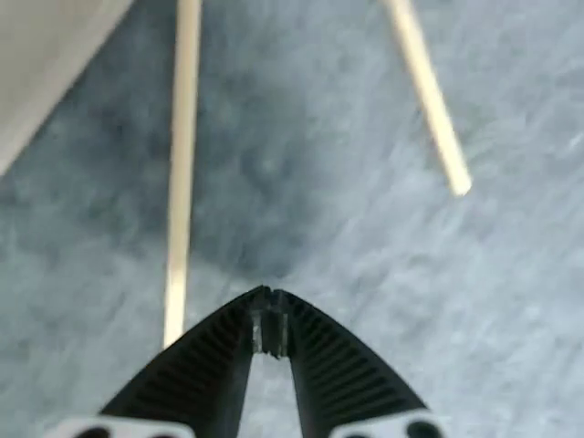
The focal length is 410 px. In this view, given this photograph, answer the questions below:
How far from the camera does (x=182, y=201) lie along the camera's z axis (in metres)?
0.124

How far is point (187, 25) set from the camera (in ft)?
0.379

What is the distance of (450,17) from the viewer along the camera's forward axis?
121 millimetres

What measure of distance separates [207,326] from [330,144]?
0.207 ft

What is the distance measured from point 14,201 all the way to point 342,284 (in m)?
0.102

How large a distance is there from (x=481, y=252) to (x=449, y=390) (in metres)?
0.050

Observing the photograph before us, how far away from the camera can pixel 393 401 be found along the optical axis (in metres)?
0.083

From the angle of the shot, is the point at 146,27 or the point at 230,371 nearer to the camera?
the point at 230,371

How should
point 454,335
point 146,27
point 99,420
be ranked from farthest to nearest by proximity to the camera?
point 454,335, point 146,27, point 99,420

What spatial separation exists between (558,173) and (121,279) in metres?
0.142

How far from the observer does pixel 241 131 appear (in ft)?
0.403

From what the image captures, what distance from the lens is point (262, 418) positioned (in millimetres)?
142

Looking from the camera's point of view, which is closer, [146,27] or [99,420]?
[99,420]

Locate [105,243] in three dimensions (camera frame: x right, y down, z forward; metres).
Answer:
(-0.060, 0.007, 0.126)

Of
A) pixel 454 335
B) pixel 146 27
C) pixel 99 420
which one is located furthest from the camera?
pixel 454 335

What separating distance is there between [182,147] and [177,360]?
2.39 inches

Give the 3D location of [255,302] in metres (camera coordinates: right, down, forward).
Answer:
(-0.014, 0.023, 0.116)

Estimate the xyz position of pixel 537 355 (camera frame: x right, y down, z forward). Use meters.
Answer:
(0.081, 0.047, 0.144)

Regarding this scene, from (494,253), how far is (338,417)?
0.273 ft

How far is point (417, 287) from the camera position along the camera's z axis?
0.136 metres

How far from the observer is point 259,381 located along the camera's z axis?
0.455ft

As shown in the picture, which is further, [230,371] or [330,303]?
[330,303]

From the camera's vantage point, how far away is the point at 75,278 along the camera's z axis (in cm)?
12.7
